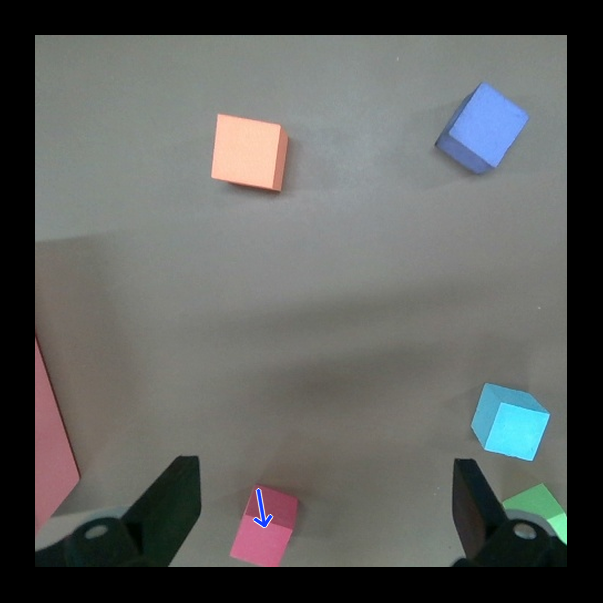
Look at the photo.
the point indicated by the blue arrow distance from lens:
48.9 cm
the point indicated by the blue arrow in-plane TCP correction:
9.5 cm to the left, then 21.7 cm down
